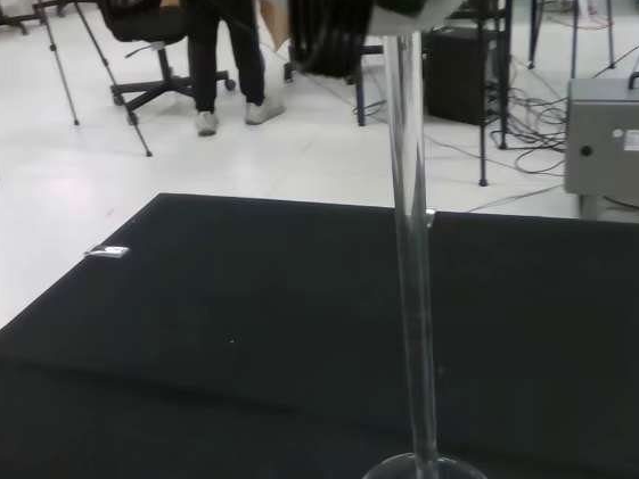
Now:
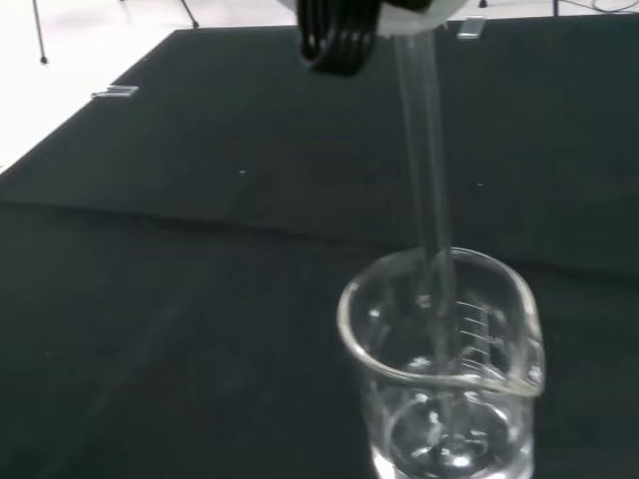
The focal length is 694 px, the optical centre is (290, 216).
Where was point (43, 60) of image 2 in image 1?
out of view
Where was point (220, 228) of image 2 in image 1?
[213, 398]
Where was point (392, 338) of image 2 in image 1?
out of view
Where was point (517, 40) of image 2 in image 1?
[464, 233]
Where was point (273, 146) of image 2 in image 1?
[258, 318]
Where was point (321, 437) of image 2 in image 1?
out of view
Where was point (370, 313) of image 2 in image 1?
out of view
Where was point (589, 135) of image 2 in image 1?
[528, 330]
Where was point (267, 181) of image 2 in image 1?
[254, 353]
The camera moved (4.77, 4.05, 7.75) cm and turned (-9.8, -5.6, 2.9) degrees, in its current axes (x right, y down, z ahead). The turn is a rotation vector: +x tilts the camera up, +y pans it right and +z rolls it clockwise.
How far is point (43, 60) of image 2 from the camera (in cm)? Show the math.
Same point in image 1: out of view, so can't triangulate
Estimated depth ≈ 291.0 cm
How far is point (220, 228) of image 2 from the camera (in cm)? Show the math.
Same point in image 1: (213, 398)
Lens distortion: small
Corrected for the turn = (213, 398) rotated by (9.8, 5.6, -2.9) degrees = (289, 277)
Shift in x = 289 - 220 = 69 px
Pixels from centre = 289 - 290 = -1 px
Depth = (focal length × move right - pixels from centre × move ahead) / shift = (694 × 4.77 - (-1) × 7.75) / 69 = (3310.38 - (-7.75)) / 69 = 3318.13 / 69 = 48.1 cm
